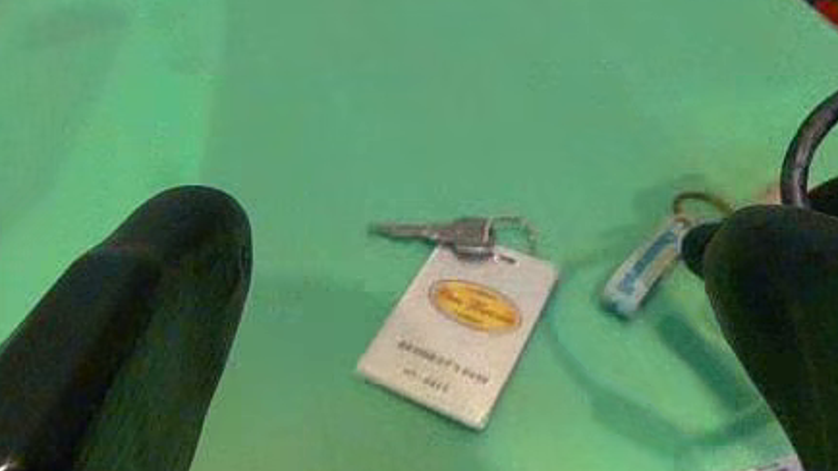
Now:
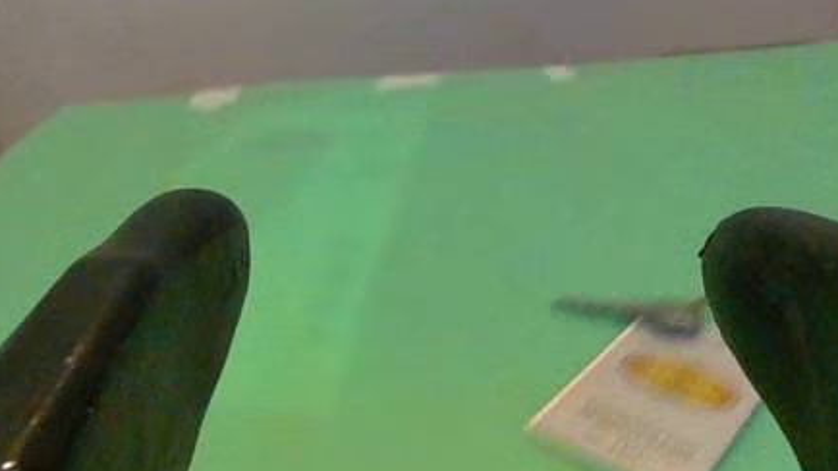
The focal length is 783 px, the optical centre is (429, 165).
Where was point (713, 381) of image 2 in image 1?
[502, 305]
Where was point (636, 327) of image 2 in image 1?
[440, 251]
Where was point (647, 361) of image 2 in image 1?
[450, 288]
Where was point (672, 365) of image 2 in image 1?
[470, 291]
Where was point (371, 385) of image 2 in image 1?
hidden
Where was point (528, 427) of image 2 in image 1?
[356, 362]
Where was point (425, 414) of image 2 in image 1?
[265, 358]
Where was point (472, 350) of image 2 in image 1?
[300, 285]
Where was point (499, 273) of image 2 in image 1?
[318, 191]
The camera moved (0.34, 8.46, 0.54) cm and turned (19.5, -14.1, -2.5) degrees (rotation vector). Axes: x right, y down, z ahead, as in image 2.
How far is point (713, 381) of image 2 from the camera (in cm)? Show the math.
Match in image 1: (502, 305)
Lens distortion: small
Corrected for the turn = (502, 305) rotated by (-19.5, 14.1, 2.5) degrees = (718, 639)
Parallax in y = 639 - 381 = 258 px
Pixels from centre = 639 - 165 = 474 px
Depth = (focal length * move down - pixels from centre * move ahead) / parallax = (783 * 8.46 - 474 * 0.54) / 258 = (6624.18 - 255.96) / 258 = 6368.22 / 258 = 24.7 cm
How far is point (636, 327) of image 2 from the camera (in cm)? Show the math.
Match in image 1: (440, 251)
Lens distortion: small
Corrected for the turn = (440, 251) rotated by (-19.5, 14.1, 2.5) degrees = (640, 558)
Parallax in y = 558 - 327 = 231 px
Pixels from centre = 558 - 165 = 393 px
Depth = (focal length * move down - pixels from centre * move ahead) / parallax = (783 * 8.46 - 393 * 0.54) / 231 = (6624.18 - 212.22) / 231 = 6411.96 / 231 = 27.8 cm
